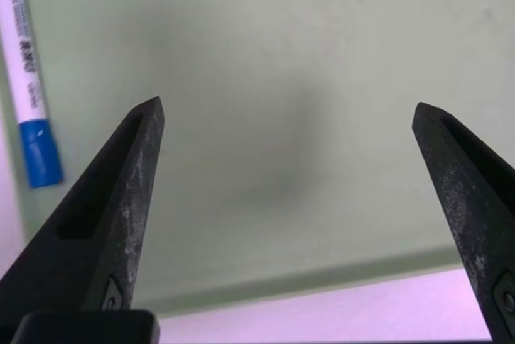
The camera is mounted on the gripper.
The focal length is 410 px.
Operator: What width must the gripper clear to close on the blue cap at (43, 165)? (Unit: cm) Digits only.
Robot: 1.8
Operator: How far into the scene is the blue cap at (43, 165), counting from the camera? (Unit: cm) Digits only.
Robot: 22.7
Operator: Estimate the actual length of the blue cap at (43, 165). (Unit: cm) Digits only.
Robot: 3.8
